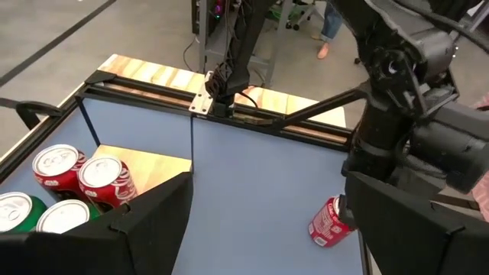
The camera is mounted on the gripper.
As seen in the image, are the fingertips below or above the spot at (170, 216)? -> Above.
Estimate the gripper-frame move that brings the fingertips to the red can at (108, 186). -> Left by 0.203 metres / down by 0.122 metres / forward by 0.201 metres.
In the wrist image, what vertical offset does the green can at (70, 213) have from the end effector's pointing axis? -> Down by 0.134 metres.
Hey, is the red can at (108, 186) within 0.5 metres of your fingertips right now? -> Yes.
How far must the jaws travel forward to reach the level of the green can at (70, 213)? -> 0.157 metres.
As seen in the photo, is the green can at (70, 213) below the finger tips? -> Yes.
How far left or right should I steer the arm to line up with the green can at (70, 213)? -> Left by 0.229 metres.
